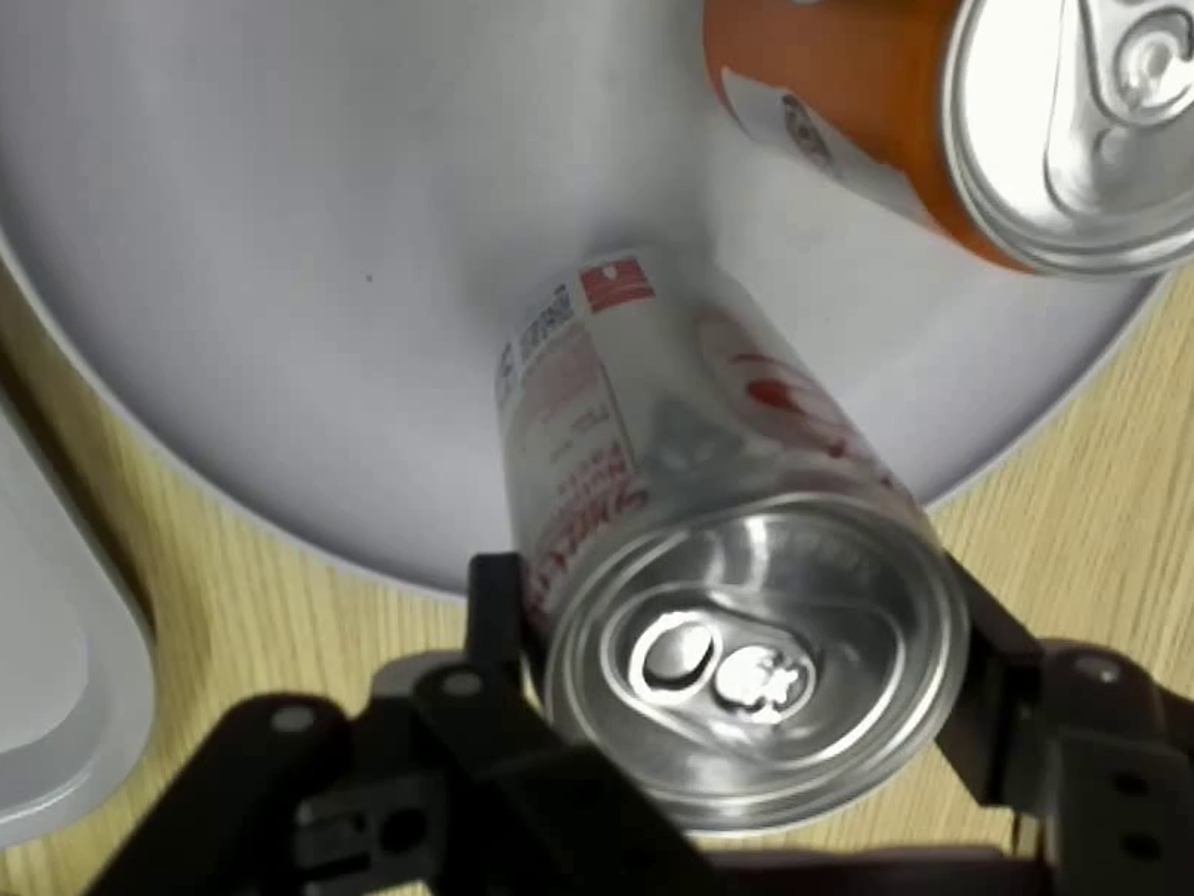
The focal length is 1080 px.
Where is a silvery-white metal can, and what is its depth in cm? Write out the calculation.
Pixel: (748, 612)
Edges: (543, 670), (851, 426)
Span in the image = √((851 − 543)² + (670 − 426)²) = 393 px
Real span ≈ 5.4 cm
Distance = focal length × real span / span in the image = 1080 × 5.4 / 393 = 14.8 cm
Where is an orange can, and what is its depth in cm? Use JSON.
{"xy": [1083, 117], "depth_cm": 13.3}
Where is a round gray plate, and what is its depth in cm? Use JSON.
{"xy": [296, 161], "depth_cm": 22.8}
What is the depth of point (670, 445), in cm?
14.5
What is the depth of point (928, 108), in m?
0.13
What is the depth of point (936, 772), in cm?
32.9
